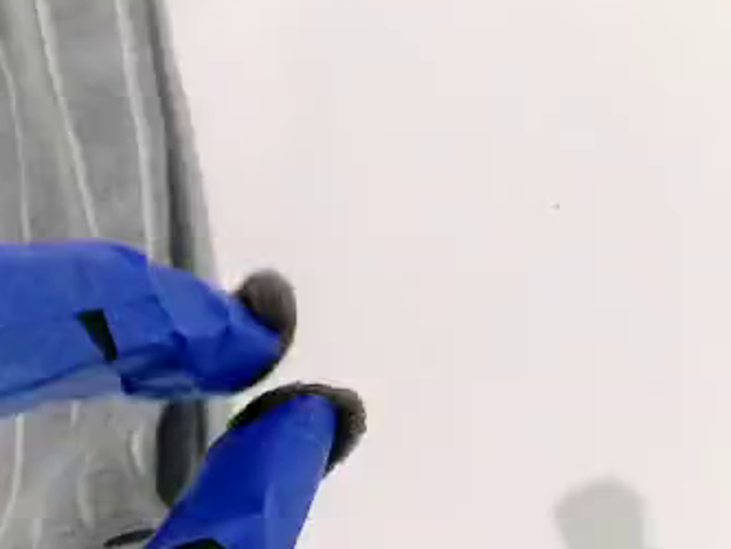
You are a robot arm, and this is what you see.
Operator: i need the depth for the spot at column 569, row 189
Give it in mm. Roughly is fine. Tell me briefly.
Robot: 216 mm.
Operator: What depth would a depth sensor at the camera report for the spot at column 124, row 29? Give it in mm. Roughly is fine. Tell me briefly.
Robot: Looks like 327 mm.
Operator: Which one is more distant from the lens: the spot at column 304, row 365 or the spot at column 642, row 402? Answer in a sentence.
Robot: The spot at column 304, row 365 is the farther one.
